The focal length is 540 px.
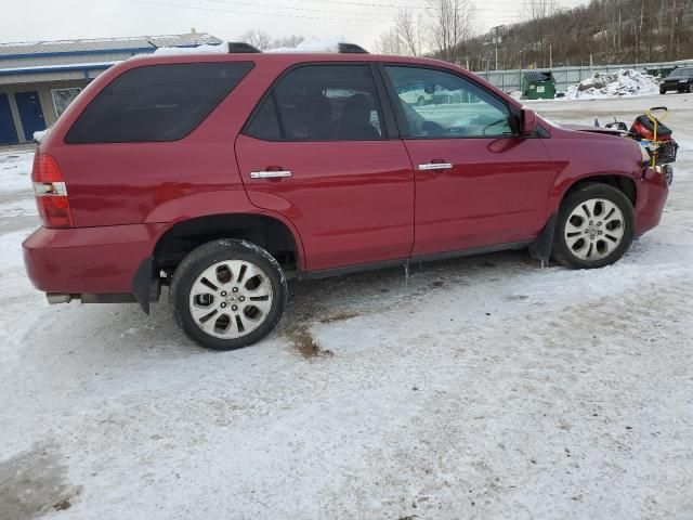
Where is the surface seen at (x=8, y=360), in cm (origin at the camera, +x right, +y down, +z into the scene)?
(-220, 65, 354)

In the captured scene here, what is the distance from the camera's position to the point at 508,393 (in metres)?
2.78

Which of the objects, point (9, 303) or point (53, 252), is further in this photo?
point (9, 303)

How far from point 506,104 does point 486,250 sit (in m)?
1.09

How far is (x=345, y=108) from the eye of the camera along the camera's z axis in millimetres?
3590

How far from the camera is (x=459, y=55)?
51.4 meters

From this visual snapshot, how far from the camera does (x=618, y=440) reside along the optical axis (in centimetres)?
239

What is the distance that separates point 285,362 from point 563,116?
68.8 ft

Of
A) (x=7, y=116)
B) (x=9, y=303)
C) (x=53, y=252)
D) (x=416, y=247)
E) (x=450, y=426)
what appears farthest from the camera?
(x=7, y=116)

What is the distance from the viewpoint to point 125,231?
10.3 feet

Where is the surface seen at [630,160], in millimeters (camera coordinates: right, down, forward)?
(2276, -793, 4355)

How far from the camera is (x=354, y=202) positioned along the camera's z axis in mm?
3521

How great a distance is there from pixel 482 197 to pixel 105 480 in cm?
290

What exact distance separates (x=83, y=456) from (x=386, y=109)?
269cm

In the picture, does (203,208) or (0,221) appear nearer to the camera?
(203,208)

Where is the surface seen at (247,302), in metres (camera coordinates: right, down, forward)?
(-0.63, 0.27, 3.44)

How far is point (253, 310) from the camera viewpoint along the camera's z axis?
11.5 ft

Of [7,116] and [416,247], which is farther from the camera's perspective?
[7,116]

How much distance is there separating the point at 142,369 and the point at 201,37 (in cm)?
2889

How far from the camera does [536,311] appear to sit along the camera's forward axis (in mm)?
3721

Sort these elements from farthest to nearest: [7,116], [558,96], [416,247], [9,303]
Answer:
1. [558,96]
2. [7,116]
3. [9,303]
4. [416,247]

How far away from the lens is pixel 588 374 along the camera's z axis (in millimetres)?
2908

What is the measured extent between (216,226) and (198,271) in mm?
297
